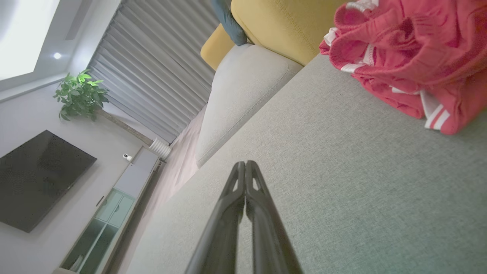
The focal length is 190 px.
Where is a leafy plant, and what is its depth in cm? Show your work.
Location: (78, 95)
Endpoints: (63, 119), (95, 79)
Span in the image = √((95 − 63)² + (119 − 79)²) = 51 px
Physical span ≈ 79.9 cm
Depth = focal length × physical span / span in the image = 190 × 79.9 / 51 = 297.7 cm
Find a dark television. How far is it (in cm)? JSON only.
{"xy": [38, 179], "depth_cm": 199.9}
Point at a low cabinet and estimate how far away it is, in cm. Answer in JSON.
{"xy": [110, 213], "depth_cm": 210.8}
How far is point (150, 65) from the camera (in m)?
3.461
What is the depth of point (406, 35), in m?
0.144
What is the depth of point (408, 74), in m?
0.129
